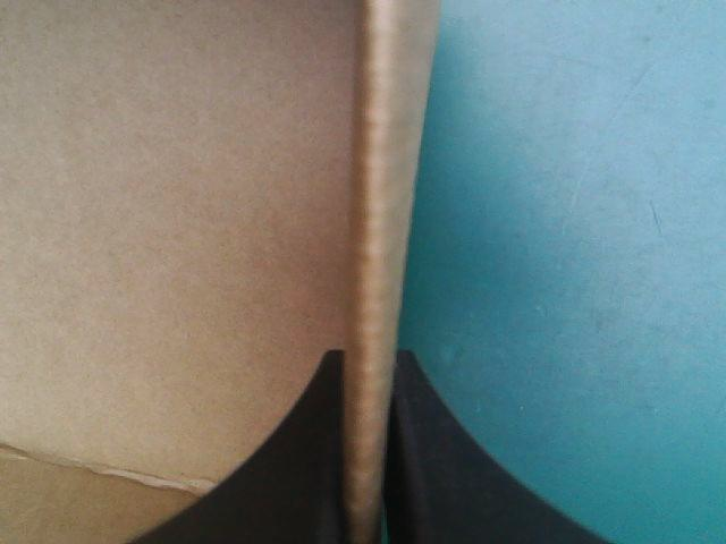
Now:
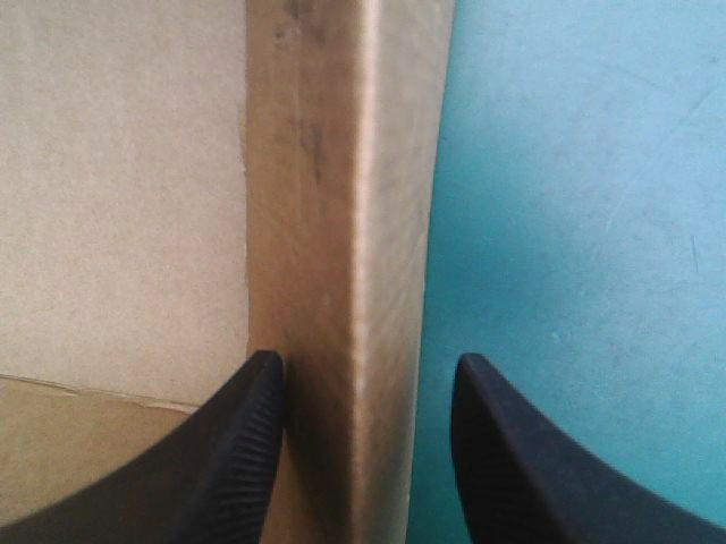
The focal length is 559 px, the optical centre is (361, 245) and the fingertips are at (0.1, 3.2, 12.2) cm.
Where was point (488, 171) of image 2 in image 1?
[461, 164]
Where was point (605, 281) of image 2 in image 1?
[577, 252]
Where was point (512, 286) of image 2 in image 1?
[494, 266]
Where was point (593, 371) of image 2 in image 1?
[579, 338]
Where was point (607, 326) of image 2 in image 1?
[585, 294]
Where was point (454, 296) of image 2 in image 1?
[443, 283]
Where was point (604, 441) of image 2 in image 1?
[597, 404]
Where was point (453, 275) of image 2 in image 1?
[440, 264]
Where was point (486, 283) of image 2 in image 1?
[470, 267]
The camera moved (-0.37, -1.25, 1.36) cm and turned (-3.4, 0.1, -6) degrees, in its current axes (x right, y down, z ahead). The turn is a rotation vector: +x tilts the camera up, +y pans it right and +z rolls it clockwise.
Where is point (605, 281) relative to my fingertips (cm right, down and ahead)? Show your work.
Same point in image 1: (577, 252)
Lens distortion: small
With the camera's turn undone = (577, 252) rotated by (3.4, -0.1, 6) degrees = (576, 241)
Shift in y = 241 - 281 = -40 px
Pixels from centre = 241 - 245 = -4 px
Depth = (focal length * move down - pixels from centre * move ahead) / shift = (559 * (-1.25) - (-4) * 1.36) / (-40) = (-698.75 - (-5.44)) / (-40) = -693.31 / (-40) = 17.3 cm
Right of the camera = (x - centre x) * depth / focal length = (605 - 361) * 17.3 / 559 = 7.6 cm
Down from the camera = (y - centre y) * depth / focal length = (281 - 245) * 17.3 / 559 = 1.1 cm
From the fingertips = (right, down, depth) - fingertips = (7.6, 1.1, 17.3) - (0.1, 3.2, 12.2) = (7.5, -2.1, 5.1) cm
Would closing now pinch that exact spot? no
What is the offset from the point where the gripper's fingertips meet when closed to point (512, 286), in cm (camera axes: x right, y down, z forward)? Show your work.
Same point in image 1: (494, 266)
Lens distortion: small
With the camera's turn undone = (494, 266) rotated by (3.4, -0.1, 6) degrees = (492, 247)
Shift in y = 247 - 286 = -39 px
Pixels from centre = 247 - 245 = 2 px
Depth = (focal length * move down - pixels from centre * move ahead) / shift = (559 * (-1.25) - 2 * 1.36) / (-39) = (-698.75 - 2.72) / (-39) = -701.47 / (-39) = 18.0 cm
Right of the camera = (x - centre x) * depth / focal length = (512 - 361) * 18.0 / 559 = 4.9 cm
Down from the camera = (y - centre y) * depth / focal length = (286 - 245) * 18.0 / 559 = 1.3 cm
From the fingertips = (right, down, depth) - fingertips = (4.9, 1.3, 18.0) - (0.1, 3.2, 12.2) = (4.8, -1.9, 5.8) cm
Would closing now pinch that exact spot? no
